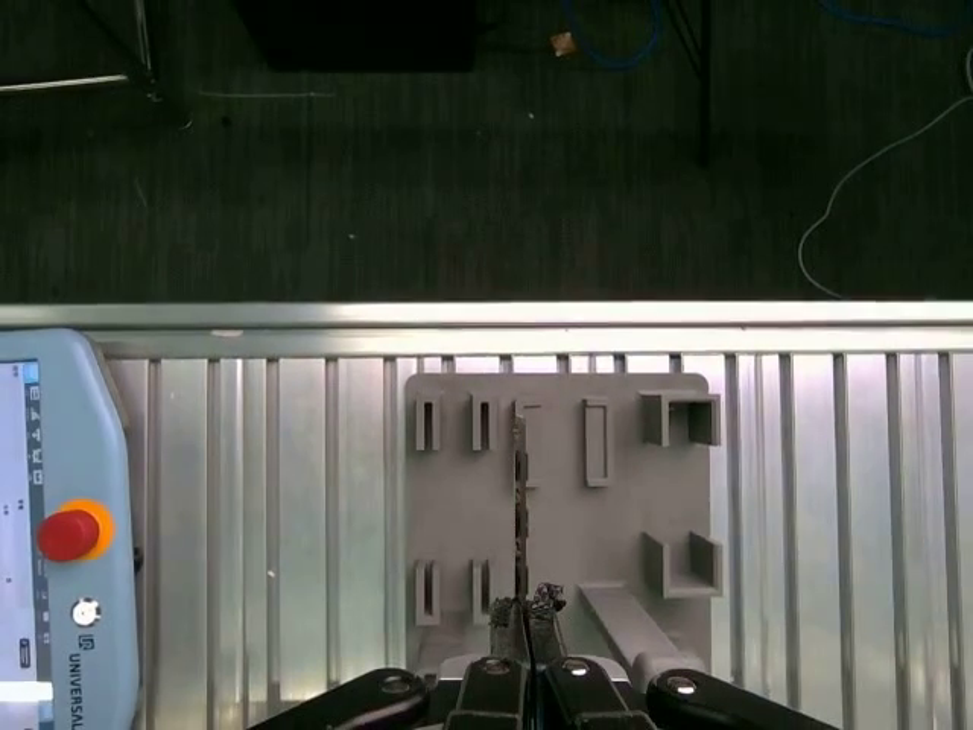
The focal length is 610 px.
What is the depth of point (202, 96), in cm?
123.5
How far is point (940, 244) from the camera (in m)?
1.313
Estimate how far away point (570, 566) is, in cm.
40.7
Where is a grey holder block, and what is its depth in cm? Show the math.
Location: (680, 571)
Endpoints: (645, 565), (721, 565)
Apparent size = 721 - 645 = 76 px
True size ≈ 4.7 cm
Depth = focal length × true size / apparent size = 610 × 4.7 / 76 = 37.7 cm
